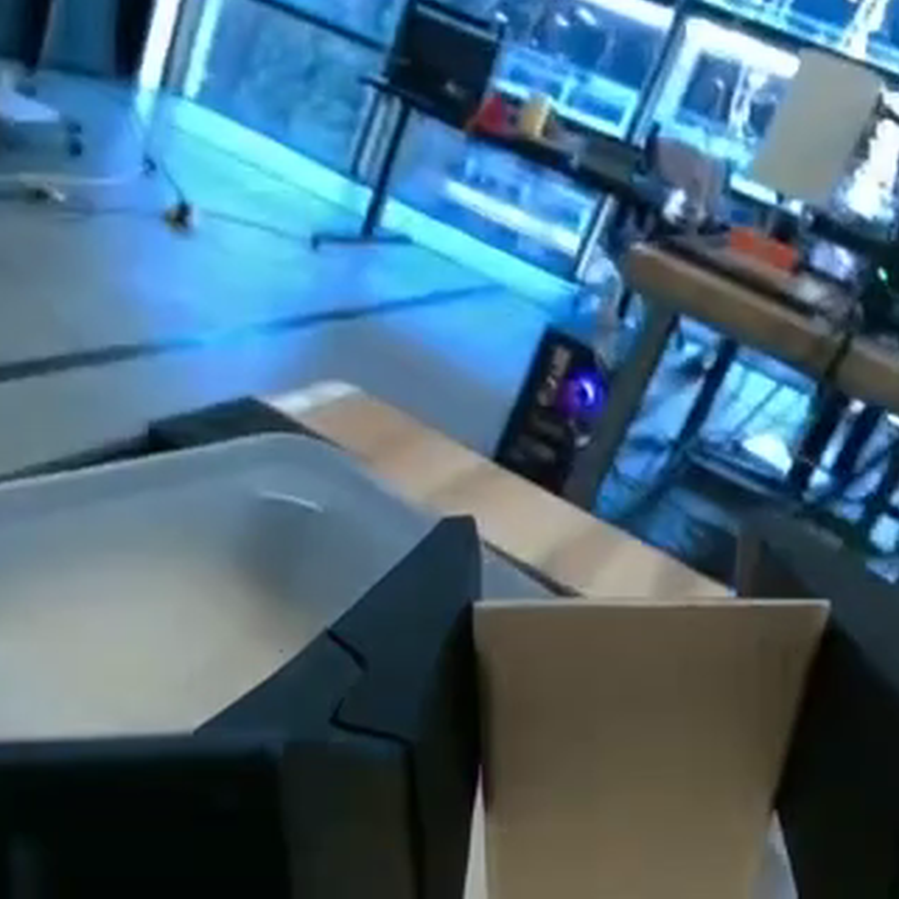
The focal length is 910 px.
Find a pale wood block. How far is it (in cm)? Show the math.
Pixel: (642, 749)
Edge pixels: (483, 747), (788, 747)
Apparent size = 788 - 483 = 305 px
True size: about 2.8 cm
Depth = focal length * true size / apparent size = 910 * 2.8 / 305 = 8.4 cm
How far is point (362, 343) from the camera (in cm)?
316.9
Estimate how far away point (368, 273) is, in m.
3.98
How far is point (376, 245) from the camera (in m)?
4.46
